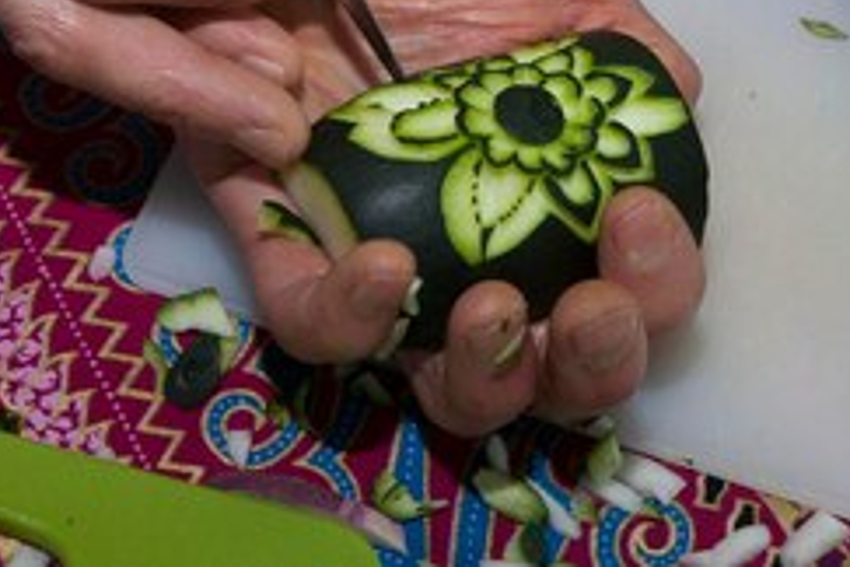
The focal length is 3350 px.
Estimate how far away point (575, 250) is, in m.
0.775
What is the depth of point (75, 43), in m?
0.801
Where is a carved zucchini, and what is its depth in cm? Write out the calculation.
Pixel: (501, 166)
Opposite edges: (302, 215), (690, 120)
Apparent span = √((690 − 302)² + (215 − 120)²) = 399 px
True span ≈ 9.3 cm
Distance = focal length × true span ÷ apparent span = 3350 × 9.3 ÷ 399 = 78.1 cm
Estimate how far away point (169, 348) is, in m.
0.805
